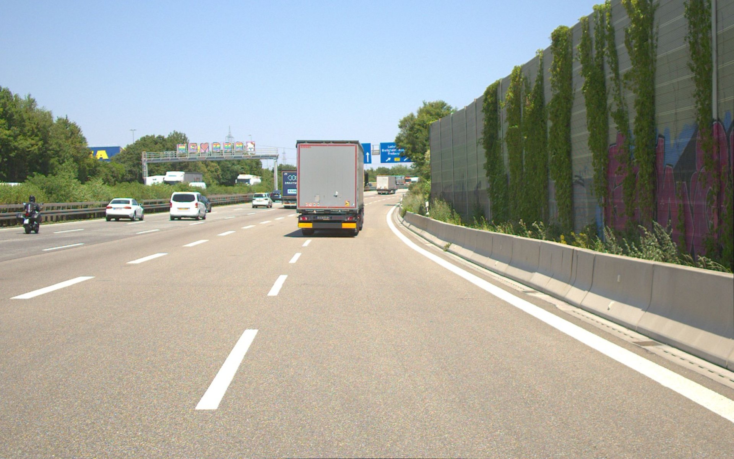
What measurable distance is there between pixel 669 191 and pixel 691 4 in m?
3.39

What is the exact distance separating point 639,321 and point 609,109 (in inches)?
469

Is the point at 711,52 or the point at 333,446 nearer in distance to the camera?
the point at 333,446

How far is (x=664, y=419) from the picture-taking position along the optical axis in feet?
31.0

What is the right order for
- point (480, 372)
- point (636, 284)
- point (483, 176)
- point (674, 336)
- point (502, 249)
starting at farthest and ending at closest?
point (483, 176)
point (502, 249)
point (636, 284)
point (674, 336)
point (480, 372)

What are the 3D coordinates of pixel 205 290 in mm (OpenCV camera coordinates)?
(-2808, 1153, 23202)

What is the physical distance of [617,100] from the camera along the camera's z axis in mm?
27092

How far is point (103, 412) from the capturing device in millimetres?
9663

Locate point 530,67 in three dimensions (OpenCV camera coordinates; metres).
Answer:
(4.95, -4.67, 39.08)

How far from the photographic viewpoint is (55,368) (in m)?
12.2

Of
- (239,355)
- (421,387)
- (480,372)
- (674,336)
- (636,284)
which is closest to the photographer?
(421,387)

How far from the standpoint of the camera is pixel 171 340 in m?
14.7

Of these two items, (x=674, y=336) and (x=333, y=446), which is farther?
(x=674, y=336)

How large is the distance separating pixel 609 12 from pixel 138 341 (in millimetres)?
16209

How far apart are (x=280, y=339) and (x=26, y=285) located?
1069 cm

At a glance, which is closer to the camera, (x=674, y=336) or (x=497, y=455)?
(x=497, y=455)

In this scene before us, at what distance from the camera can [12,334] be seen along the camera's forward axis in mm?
15253

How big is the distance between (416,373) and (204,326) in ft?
17.0

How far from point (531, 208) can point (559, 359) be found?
25.5 m

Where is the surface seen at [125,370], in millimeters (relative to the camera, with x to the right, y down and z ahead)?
(-2192, 1323, 12021)

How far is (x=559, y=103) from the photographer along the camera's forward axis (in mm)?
34589

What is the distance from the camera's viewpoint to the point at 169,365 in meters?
12.5

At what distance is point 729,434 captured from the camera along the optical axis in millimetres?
8744
